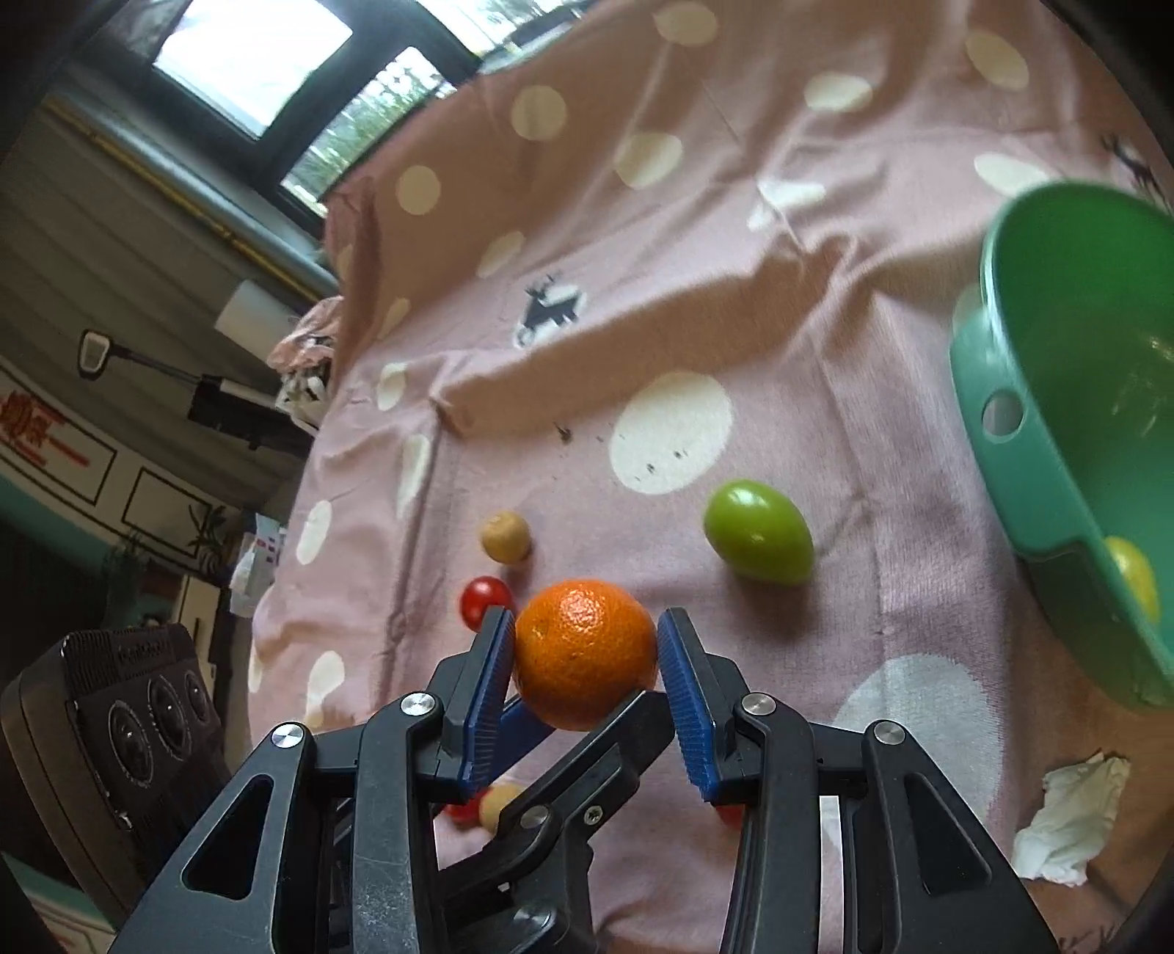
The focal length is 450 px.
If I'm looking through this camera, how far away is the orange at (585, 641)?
0.116 metres
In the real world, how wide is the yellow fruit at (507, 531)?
0.026 metres
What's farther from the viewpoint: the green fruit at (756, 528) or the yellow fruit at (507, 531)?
The yellow fruit
